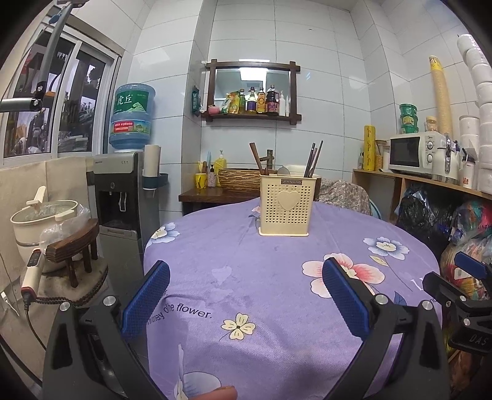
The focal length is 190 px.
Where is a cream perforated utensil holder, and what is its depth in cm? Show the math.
Pixel: (286, 198)
Endpoints: (260, 205), (312, 206)
Span in pixels = sqrt((312 - 260)^2 + (206 - 205)^2) = 52 px
Actual span: about 13.3 cm
Depth = focal length * actual span / span in pixels = 190 * 13.3 / 52 = 48.6 cm
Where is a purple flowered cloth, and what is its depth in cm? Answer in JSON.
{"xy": [246, 314], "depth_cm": 21.3}
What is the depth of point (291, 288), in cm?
27.2
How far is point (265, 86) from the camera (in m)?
1.315
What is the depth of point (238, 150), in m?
1.431
